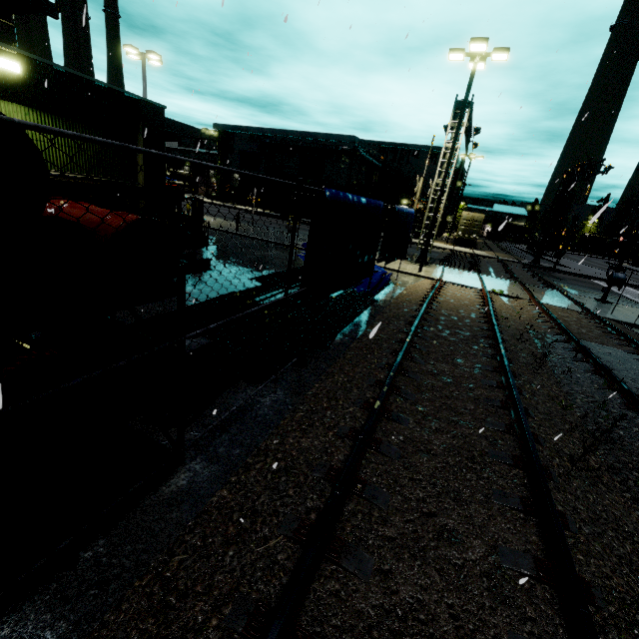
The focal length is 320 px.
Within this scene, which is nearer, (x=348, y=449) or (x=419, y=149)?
(x=348, y=449)

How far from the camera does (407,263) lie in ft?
65.5

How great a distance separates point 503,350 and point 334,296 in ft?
15.9

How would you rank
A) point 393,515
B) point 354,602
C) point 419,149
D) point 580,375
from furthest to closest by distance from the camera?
point 419,149 → point 580,375 → point 393,515 → point 354,602

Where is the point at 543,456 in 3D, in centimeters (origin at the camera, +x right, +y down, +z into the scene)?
(313, 192, 446)

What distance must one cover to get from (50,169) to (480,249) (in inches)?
1708

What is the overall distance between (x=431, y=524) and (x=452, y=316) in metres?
8.15

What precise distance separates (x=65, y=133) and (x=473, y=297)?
14.5 metres

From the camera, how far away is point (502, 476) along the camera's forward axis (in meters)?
4.00

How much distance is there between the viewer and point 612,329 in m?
11.6

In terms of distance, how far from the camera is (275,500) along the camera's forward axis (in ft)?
10.6

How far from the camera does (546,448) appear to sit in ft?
15.2

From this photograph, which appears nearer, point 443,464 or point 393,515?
point 393,515

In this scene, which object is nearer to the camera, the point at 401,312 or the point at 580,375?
the point at 580,375

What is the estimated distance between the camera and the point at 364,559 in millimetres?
2797

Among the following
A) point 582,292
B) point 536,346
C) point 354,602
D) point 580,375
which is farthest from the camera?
point 582,292

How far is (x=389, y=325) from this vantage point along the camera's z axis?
867cm

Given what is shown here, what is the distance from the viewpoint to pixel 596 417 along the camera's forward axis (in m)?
5.90

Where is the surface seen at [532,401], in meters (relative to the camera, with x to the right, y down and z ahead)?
(3.92, 1.51, 5.88)

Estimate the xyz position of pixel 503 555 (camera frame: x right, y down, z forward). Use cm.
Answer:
(175, 224, 304)

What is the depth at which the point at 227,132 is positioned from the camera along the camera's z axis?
46.9 m

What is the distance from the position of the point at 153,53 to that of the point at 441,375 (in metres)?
26.1

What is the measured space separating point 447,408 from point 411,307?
19.0 feet
